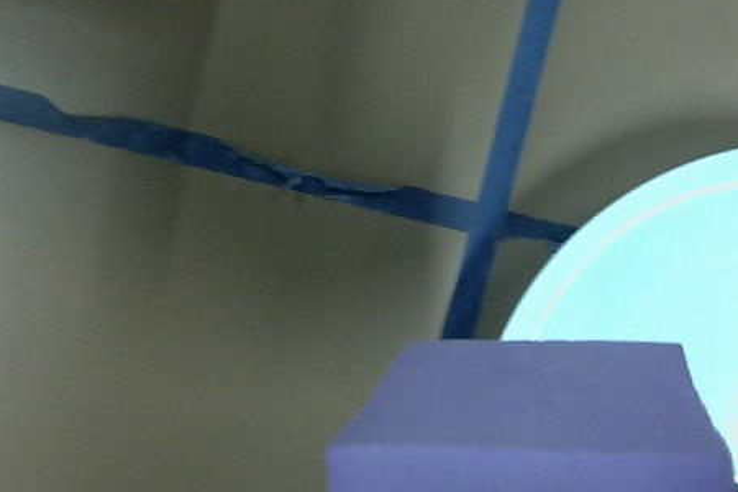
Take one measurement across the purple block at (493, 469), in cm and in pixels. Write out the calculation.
Real span ≈ 6.2 cm
Edges: (328, 469), (732, 469)
Span in the image = 732 - 328 = 404 px
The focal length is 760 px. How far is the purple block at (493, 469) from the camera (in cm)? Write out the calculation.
Distance = focal length * real span / span in the image = 760 * 6.2 / 404 = 11.7 cm
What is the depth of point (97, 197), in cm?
23.7
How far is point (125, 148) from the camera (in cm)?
23.3
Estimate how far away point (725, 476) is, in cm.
11.2
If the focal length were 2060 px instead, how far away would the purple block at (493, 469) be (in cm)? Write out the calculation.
Distance = focal length * real span / span in the image = 2060 * 6.2 / 404 = 31.6 cm
